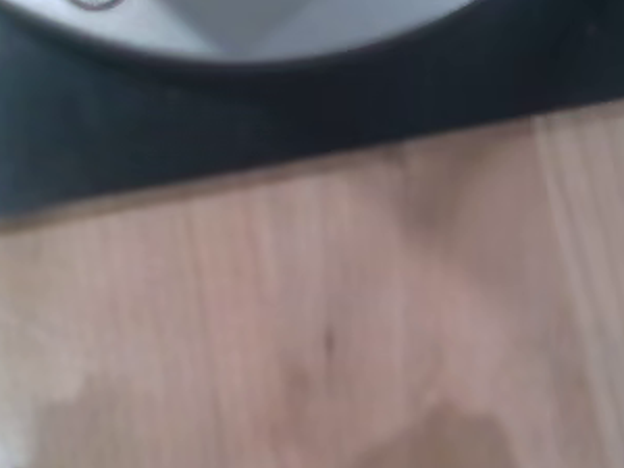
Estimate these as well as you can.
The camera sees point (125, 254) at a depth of 7 inches.
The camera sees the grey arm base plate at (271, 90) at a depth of 6 inches.
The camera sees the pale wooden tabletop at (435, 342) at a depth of 7 inches.
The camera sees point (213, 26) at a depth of 6 inches.
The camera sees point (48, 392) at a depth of 7 inches.
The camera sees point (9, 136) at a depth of 7 inches.
